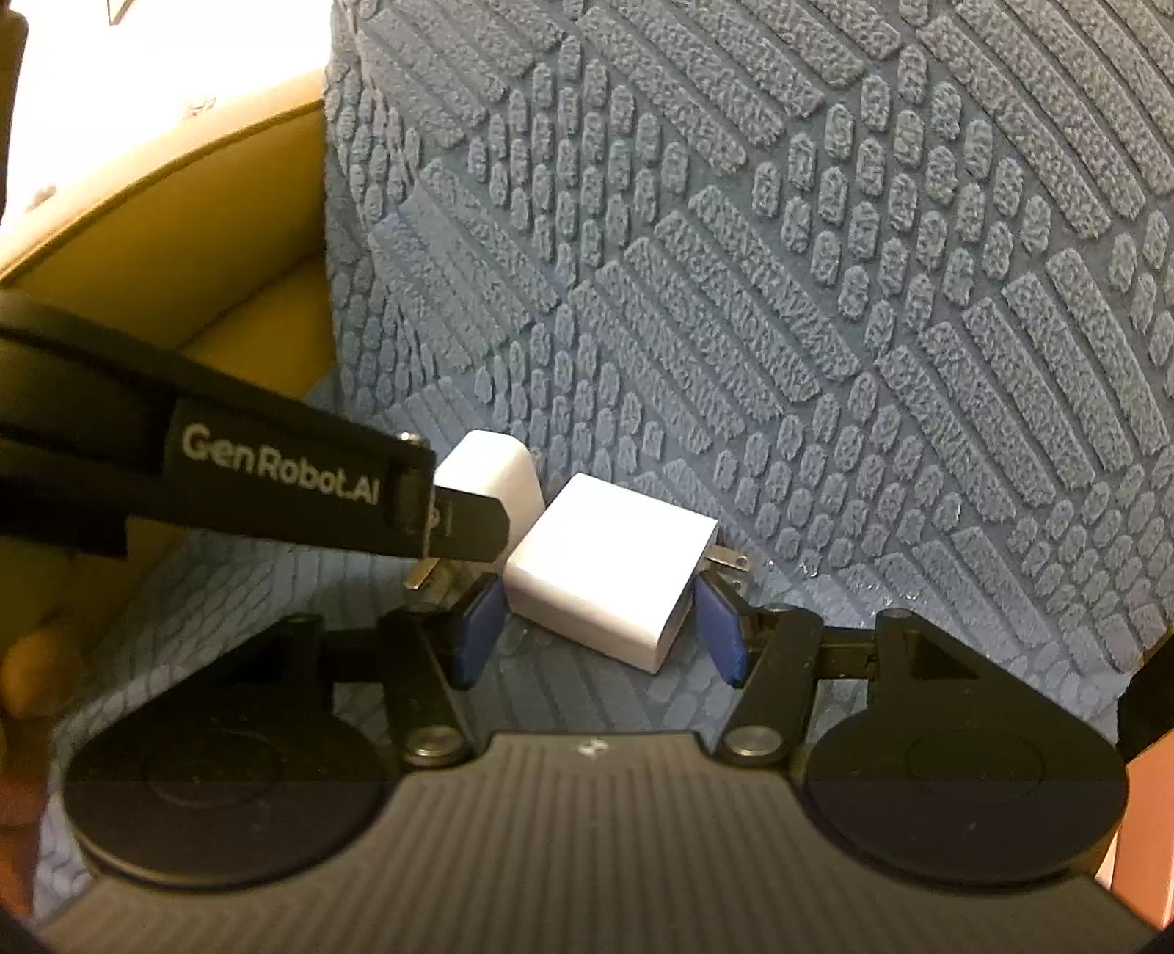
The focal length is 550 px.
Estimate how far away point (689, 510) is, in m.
0.16
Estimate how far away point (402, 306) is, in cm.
18.6
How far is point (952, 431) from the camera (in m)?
0.11
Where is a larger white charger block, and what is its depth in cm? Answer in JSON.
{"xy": [605, 568], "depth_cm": 14.8}
